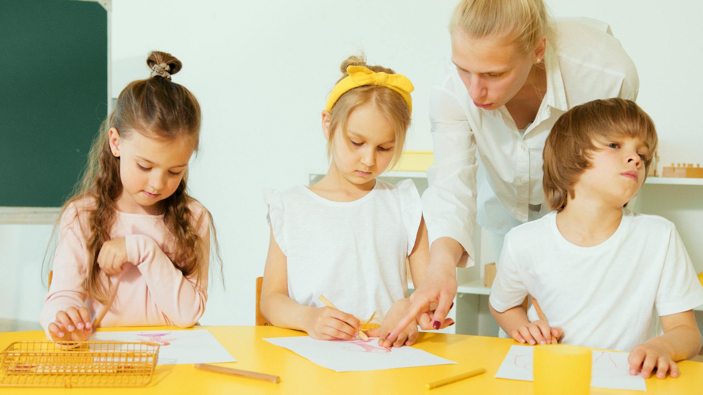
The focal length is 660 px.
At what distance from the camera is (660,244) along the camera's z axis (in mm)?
1269

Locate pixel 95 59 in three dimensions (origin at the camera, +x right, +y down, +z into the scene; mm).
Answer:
(-1120, -605, 2848)

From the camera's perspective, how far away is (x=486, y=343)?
1149mm

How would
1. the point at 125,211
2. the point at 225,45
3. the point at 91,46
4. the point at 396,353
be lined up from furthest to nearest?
the point at 225,45, the point at 91,46, the point at 125,211, the point at 396,353

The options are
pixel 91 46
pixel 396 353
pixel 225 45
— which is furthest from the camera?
pixel 225 45

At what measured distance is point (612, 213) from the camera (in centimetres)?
132

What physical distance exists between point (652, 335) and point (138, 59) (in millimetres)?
3246

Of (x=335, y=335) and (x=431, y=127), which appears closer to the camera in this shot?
(x=335, y=335)

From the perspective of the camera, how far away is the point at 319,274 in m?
1.46

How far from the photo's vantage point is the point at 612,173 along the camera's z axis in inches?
51.1

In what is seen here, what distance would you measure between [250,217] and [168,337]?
246 centimetres

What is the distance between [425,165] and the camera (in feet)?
8.90

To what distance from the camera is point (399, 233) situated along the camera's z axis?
1.51m

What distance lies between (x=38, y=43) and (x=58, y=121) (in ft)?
1.13

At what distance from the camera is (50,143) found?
9.10ft

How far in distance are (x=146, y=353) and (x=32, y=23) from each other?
2.34m

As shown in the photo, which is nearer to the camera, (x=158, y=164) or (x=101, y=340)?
(x=101, y=340)

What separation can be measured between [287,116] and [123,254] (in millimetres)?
2203

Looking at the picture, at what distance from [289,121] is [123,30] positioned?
1.19 meters

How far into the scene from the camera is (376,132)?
1.40m

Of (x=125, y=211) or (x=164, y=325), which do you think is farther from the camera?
(x=125, y=211)

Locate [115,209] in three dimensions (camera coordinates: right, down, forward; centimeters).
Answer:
(-55, 3, 151)

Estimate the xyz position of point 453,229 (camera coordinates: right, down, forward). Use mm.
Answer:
(214, 67, 1376)
